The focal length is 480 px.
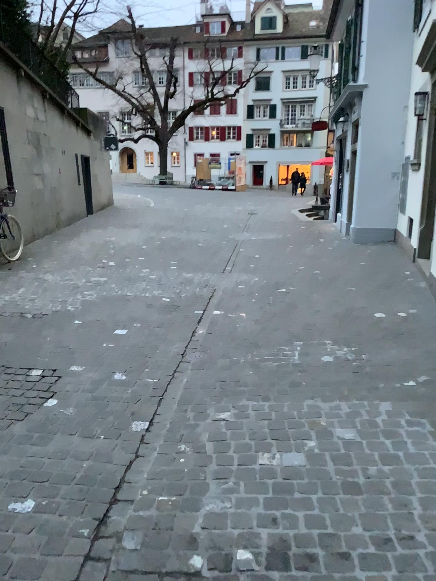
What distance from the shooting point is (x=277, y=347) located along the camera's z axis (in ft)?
12.1

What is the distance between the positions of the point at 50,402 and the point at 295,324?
2.15 metres

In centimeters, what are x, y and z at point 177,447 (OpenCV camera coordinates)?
(-20, 82, 242)

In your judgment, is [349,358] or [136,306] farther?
[136,306]

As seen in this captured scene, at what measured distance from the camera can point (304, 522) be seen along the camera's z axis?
1856 millimetres

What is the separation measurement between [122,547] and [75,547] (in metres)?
0.18

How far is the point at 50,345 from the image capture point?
3773mm

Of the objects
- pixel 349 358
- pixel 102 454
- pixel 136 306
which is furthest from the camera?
pixel 136 306

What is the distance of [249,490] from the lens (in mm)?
2061

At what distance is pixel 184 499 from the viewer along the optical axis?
2.03 m

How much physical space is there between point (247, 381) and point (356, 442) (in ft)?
3.03

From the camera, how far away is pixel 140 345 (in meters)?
3.79

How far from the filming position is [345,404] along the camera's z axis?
2.76m

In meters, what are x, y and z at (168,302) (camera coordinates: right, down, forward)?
(-0.51, 0.18, 4.98)

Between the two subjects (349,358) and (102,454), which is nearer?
(102,454)

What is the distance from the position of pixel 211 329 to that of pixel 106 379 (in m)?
1.20

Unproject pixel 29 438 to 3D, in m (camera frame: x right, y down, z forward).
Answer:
(-0.97, 0.79, 2.48)

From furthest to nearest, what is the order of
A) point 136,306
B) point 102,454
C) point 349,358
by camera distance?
point 136,306 → point 349,358 → point 102,454

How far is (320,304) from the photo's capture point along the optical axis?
470 centimetres

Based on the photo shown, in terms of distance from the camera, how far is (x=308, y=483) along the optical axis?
2.08 metres

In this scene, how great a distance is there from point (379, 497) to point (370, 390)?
1.00 metres

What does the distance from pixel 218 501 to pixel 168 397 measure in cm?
105
